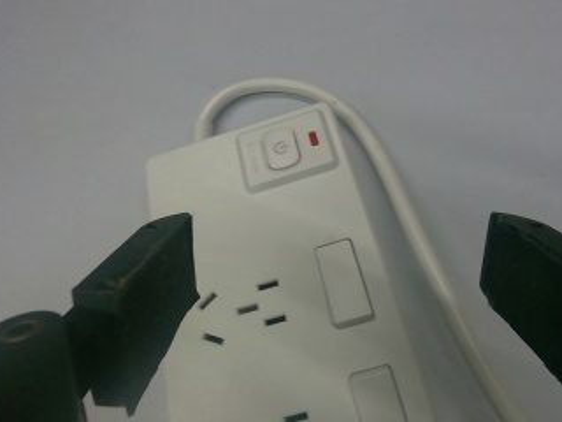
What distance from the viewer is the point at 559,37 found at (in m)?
0.170

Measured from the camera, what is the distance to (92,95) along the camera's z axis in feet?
0.752

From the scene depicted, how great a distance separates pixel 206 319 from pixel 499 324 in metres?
0.107

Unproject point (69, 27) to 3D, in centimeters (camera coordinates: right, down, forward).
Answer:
(-13.9, -12.1, 25.8)

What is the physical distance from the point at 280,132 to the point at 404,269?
75 millimetres

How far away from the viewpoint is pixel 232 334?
134 mm

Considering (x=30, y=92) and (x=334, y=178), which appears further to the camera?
(x=30, y=92)

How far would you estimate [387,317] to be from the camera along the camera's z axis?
0.403 ft

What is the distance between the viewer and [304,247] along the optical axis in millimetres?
138

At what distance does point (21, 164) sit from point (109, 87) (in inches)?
2.56

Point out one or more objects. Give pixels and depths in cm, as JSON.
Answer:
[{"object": "grey round power button", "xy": [280, 152], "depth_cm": 15.3}]

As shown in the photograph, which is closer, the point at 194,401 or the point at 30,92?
the point at 194,401

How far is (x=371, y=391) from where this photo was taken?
0.116m

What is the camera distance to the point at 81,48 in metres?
0.248

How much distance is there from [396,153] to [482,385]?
98 millimetres

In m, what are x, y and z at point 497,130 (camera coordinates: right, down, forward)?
(0.095, -0.035, 0.161)

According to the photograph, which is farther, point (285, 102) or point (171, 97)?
point (171, 97)

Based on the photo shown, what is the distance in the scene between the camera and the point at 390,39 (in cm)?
19.3
